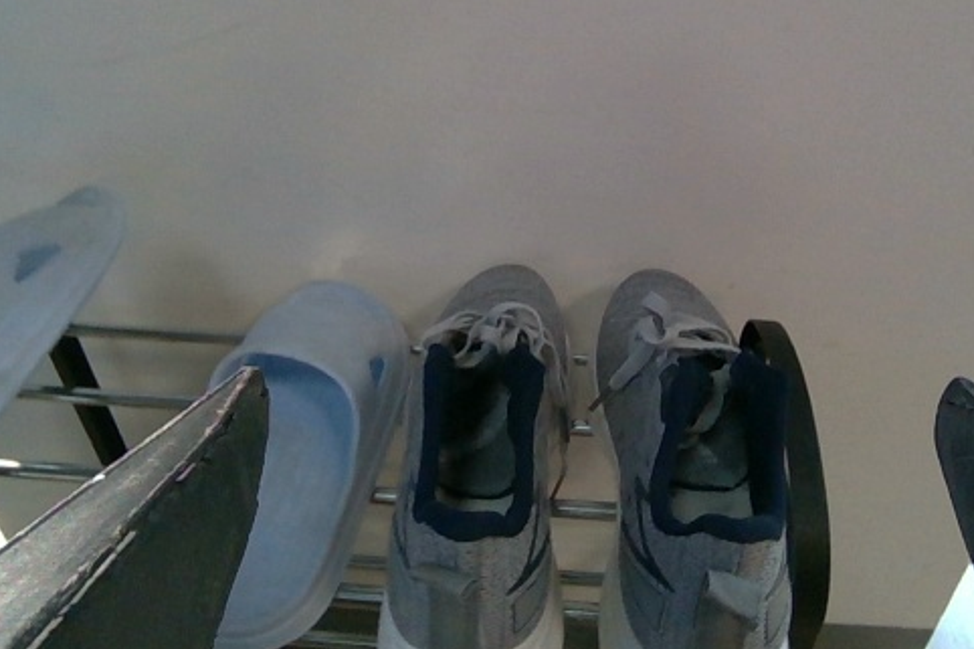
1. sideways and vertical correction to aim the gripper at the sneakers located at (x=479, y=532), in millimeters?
32 mm left and 204 mm down
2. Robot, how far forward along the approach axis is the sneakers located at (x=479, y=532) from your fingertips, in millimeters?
142 mm
